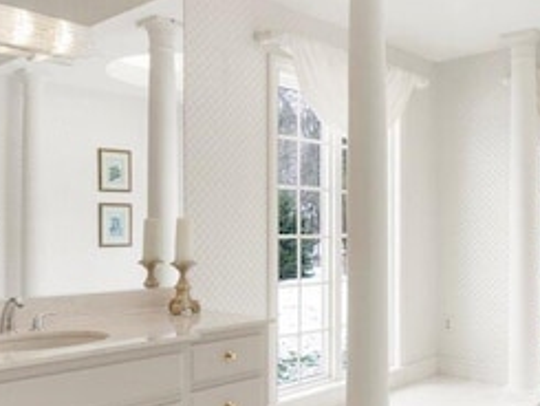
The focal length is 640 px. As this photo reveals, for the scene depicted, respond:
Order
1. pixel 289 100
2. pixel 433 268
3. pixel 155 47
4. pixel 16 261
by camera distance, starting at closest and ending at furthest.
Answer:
1. pixel 16 261
2. pixel 155 47
3. pixel 289 100
4. pixel 433 268

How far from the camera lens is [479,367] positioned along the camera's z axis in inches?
179

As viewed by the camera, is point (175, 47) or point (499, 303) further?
point (499, 303)

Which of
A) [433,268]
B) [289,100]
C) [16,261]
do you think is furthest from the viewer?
[433,268]

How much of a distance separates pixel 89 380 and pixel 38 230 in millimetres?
802

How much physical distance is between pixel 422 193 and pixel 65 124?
2.80 m

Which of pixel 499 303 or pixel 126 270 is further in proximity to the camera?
pixel 499 303

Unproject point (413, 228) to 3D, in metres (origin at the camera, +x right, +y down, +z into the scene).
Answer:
(1.06, 0.19, 4.59)

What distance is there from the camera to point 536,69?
4.18 meters

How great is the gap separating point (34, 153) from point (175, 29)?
946mm

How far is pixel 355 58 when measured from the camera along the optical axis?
2855 mm

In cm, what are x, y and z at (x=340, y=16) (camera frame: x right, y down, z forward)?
(45, -115, 393)

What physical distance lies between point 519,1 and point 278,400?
2.67m

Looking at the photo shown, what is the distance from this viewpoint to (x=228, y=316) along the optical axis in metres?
2.86

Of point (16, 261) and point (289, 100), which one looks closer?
point (16, 261)

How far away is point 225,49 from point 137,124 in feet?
2.35

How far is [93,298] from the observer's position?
2795 mm

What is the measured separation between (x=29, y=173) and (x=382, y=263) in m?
1.52

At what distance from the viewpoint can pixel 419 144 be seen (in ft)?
15.4

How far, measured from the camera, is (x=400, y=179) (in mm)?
4493

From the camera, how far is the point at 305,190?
13.0 ft

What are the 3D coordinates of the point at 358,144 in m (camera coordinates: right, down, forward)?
(0.40, -0.26, 2.82)

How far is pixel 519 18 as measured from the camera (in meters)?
3.85
